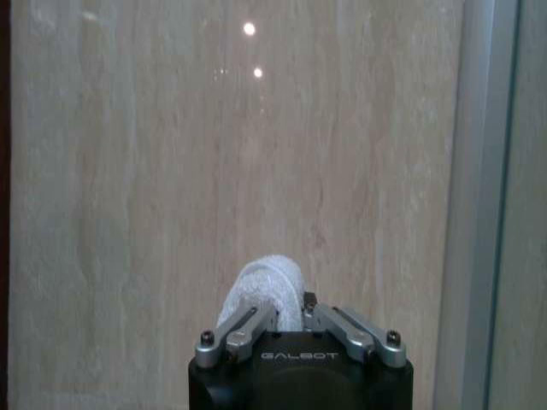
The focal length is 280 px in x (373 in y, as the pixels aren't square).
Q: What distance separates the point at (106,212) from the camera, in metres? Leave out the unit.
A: 0.295
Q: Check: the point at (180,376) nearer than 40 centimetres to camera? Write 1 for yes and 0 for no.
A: 1
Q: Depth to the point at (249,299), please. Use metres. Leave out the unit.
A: 0.171
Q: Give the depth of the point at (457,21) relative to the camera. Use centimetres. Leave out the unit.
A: 27.7
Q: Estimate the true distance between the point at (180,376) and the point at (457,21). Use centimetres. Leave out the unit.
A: 39.9
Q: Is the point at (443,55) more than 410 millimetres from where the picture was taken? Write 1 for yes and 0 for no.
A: 0
